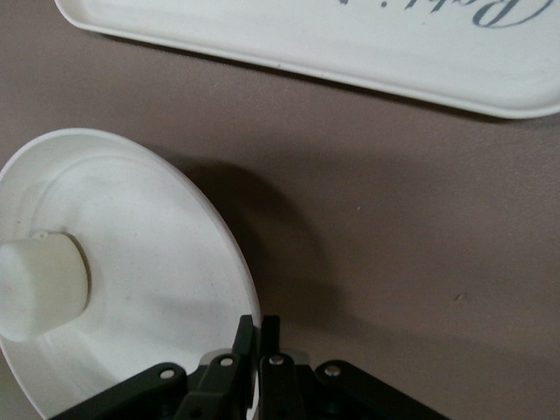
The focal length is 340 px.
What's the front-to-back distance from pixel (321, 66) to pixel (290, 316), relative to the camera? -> 3cm.
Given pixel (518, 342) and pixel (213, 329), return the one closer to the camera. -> Pixel (518, 342).
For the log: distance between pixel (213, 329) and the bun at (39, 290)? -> 10cm.
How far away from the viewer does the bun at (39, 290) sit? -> 19cm.
